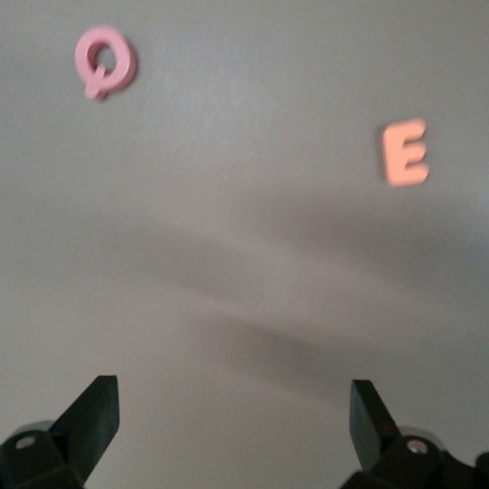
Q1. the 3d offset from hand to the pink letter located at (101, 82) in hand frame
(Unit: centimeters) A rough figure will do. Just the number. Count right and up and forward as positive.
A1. -8, 15, 7

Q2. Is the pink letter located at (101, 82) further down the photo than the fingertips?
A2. no

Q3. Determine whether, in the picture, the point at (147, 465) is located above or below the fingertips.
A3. below

